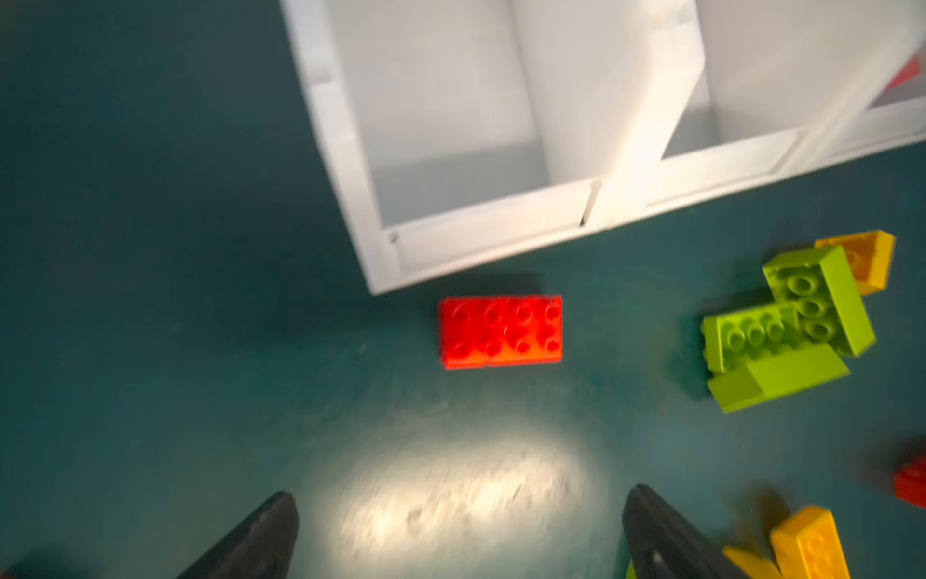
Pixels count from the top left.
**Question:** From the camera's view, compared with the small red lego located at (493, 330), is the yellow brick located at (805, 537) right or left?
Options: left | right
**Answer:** right

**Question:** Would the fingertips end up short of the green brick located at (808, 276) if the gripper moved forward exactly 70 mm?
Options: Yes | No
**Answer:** Yes

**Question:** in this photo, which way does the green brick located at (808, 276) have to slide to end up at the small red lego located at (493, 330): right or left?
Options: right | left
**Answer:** left

